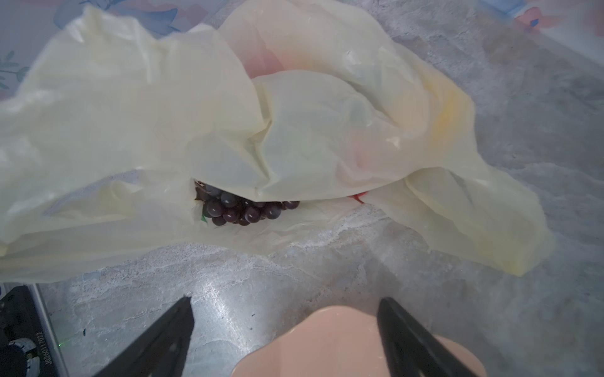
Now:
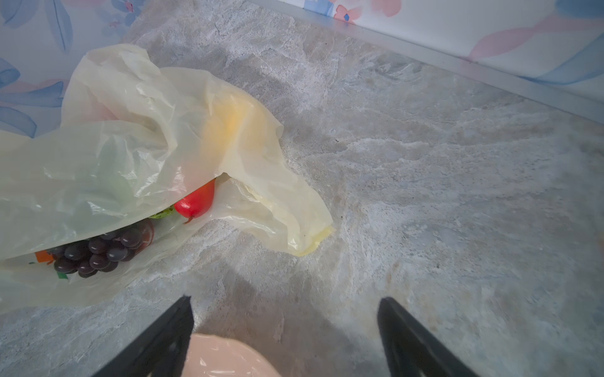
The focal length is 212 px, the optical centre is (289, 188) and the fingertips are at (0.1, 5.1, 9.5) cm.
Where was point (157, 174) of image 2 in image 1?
[396, 152]
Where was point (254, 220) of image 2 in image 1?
[413, 215]
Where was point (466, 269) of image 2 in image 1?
out of view
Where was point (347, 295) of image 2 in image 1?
[507, 315]
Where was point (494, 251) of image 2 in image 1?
out of view
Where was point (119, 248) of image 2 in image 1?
[277, 207]
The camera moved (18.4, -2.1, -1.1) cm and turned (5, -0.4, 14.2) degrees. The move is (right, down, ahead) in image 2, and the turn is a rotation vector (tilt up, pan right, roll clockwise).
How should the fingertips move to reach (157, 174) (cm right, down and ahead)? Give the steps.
In image 1: (396, 152)
Lens distortion: small
With the camera's turn undone = (396, 152) rotated by (-5, 0.4, -14.2) degrees = (386, 146)
Parallax in x = 386 - 157 = 229 px
Pixels from centre = 386 - 289 = 97 px
Depth = (focal length * move right - pixels from centre * move ahead) / parallax = (212 * 18.4 - 97 * (-1.1)) / 229 = (3900.8 - (-106.7)) / 229 = 4007.5 / 229 = 17.5 cm
Right of the camera = (x - centre x) * depth / focal length = (157 - 289) * 17.5 / 212 = -10.9 cm
Down from the camera = (y - centre y) * depth / focal length = (174 - 188) * 17.5 / 212 = -1.2 cm
Offset = (right, down, depth) - fingertips = (-10.9, -1.2, 17.5) - (0.1, 5.1, 9.5) = (-11.0, -6.3, 8.0) cm
If I closed now, would that point be between the fingertips? no
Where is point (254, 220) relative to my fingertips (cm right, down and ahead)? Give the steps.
In image 1: (413, 215)
Lens distortion: small
With the camera's turn undone = (413, 215) rotated by (-5, 0.4, -14.2) degrees = (421, 202)
Parallax in x = 421 - 254 = 167 px
Pixels from centre = 421 - 289 = 132 px
Depth = (focal length * move right - pixels from centre * move ahead) / parallax = (212 * 18.4 - 132 * (-1.1)) / 167 = (3900.8 - (-145.2)) / 167 = 4046 / 167 = 24.2 cm
Right of the camera: about -3.9 cm
Down from the camera: about 3.4 cm
Offset = (right, down, depth) - fingertips = (-3.9, 3.4, 24.2) - (0.1, 5.1, 9.5) = (-4.0, -1.7, 14.7) cm
If I closed now, would that point be between the fingertips? no
